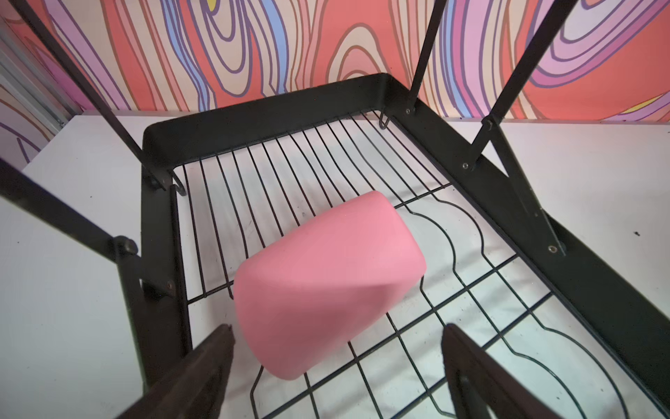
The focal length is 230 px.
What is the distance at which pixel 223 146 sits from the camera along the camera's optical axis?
268 mm

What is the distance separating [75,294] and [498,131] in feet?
1.26

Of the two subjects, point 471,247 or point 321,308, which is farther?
point 471,247

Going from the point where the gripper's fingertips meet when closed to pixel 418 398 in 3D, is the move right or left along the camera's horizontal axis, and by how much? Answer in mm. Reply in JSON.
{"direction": "right", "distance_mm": 55}

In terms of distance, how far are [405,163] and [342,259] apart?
0.18m

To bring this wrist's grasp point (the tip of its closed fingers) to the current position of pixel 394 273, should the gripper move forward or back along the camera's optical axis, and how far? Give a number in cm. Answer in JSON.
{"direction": "forward", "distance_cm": 3.7}

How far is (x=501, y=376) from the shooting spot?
6.6 centimetres

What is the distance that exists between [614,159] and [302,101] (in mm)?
446

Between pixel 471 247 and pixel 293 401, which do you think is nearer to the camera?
pixel 293 401

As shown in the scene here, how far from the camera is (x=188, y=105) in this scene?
0.38 m

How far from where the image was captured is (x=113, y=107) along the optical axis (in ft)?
1.23

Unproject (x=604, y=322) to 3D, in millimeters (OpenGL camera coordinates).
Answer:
(200, -81, -174)

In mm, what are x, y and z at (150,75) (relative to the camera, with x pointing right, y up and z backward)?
(-272, 177, -340)

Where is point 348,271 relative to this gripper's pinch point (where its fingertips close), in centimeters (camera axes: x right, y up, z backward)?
(0.7, 1.8, -3.3)

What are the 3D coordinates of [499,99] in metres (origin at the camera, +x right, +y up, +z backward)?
(0.130, 0.080, -0.187)

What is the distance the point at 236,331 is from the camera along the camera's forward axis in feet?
0.59

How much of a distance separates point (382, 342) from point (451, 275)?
8.2cm

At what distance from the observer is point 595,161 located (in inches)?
13.07

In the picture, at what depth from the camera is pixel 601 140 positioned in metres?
0.36

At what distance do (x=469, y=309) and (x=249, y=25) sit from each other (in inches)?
15.13

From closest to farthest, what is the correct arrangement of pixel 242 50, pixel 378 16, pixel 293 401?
pixel 293 401 → pixel 378 16 → pixel 242 50

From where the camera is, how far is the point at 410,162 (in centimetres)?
28.1

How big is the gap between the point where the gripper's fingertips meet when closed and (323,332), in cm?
3.8

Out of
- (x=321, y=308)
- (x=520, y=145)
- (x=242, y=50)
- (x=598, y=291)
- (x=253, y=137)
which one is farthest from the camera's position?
(x=520, y=145)

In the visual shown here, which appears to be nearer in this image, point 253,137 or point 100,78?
point 253,137

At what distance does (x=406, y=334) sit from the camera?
0.18 meters

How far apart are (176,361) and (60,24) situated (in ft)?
1.37
